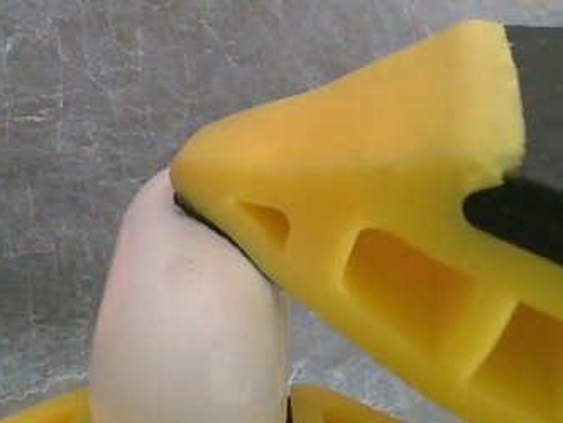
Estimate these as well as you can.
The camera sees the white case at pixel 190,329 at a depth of 64 mm.
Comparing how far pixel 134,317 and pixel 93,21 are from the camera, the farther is pixel 93,21.
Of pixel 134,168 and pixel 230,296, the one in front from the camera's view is pixel 230,296.
